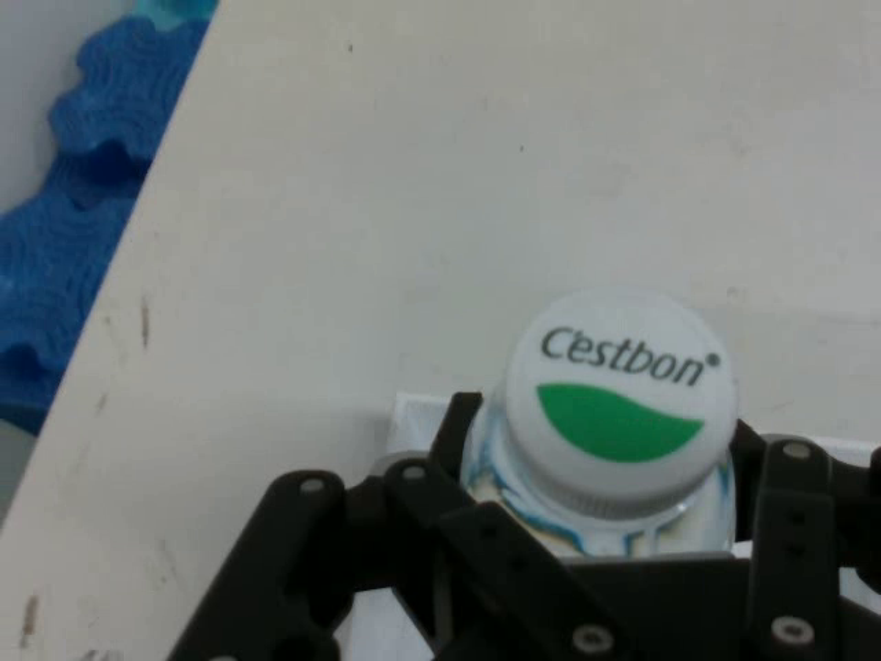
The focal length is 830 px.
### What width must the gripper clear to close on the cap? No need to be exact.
0.04 m

